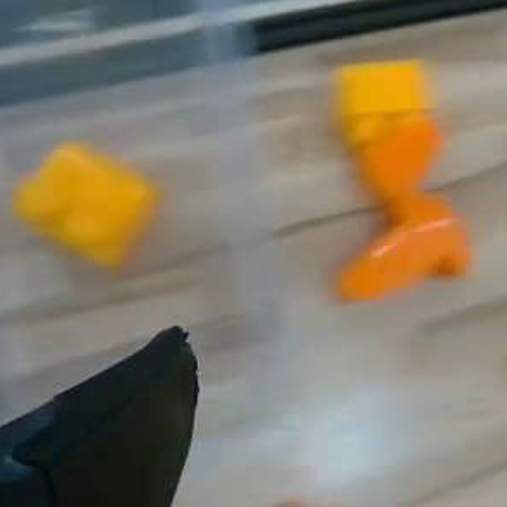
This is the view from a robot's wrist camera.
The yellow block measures 73 mm across.
